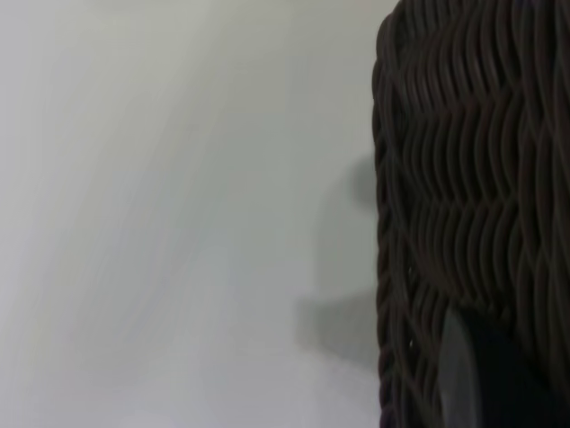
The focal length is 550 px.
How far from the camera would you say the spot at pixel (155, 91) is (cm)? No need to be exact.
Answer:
Roughly 31 cm.
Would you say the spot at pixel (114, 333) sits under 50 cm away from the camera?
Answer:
Yes.
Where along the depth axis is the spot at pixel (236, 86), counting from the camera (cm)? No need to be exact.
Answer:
Roughly 30 cm.
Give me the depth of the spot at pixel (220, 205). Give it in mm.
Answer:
That's 304 mm.
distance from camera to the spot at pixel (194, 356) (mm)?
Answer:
The spot at pixel (194, 356) sits about 309 mm away.
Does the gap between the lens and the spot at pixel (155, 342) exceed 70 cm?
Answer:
No.
